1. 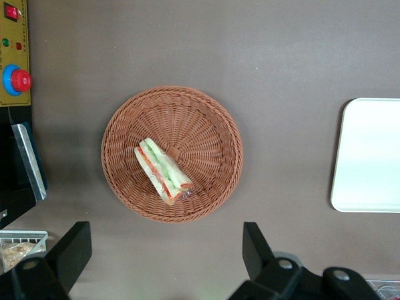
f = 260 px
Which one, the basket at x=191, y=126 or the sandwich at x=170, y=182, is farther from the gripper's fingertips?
The basket
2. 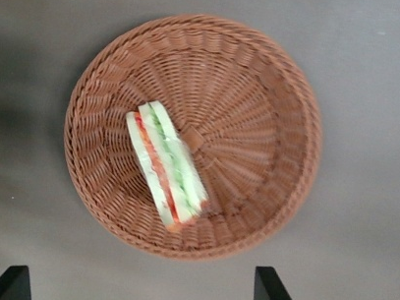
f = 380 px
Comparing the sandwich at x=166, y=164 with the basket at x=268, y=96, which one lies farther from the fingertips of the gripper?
The basket
